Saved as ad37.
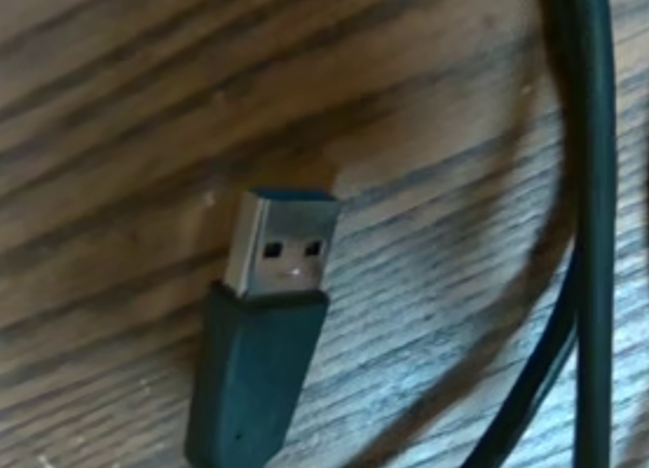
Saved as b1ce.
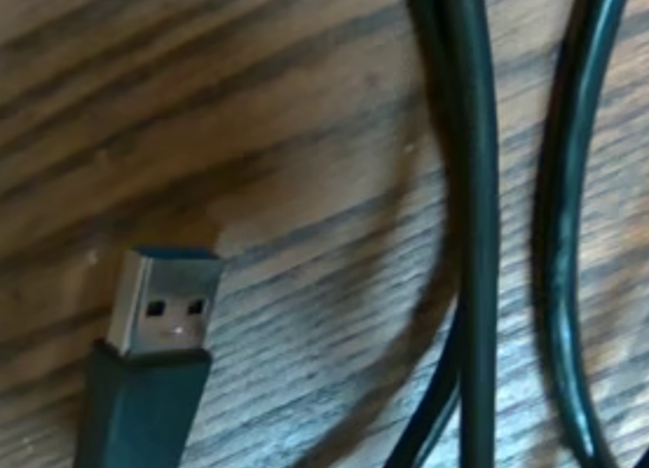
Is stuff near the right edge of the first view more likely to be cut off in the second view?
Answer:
no
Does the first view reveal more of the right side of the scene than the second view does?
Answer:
no
